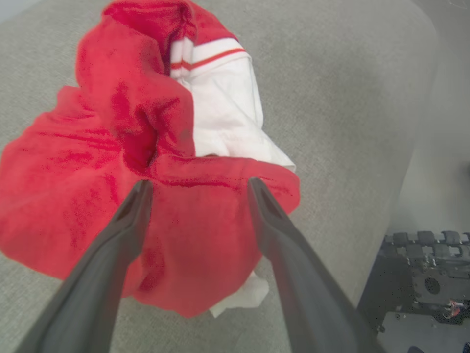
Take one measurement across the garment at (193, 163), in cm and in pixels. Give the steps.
Real span ≈ 16.7 cm
Endpoints: (44, 112), (299, 199)
Span in the image = √((299 - 44)² + (199 - 112)²) = 269 px
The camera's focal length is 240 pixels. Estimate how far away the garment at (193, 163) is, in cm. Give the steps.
Depth = focal length · real span / span in the image = 240 · 16.7 / 269 = 14.9 cm
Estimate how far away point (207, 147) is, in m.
0.139
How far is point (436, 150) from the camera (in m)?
0.742
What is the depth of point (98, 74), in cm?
9.9
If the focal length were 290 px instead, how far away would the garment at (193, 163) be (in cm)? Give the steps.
Depth = focal length · real span / span in the image = 290 · 16.7 / 269 = 18.0 cm
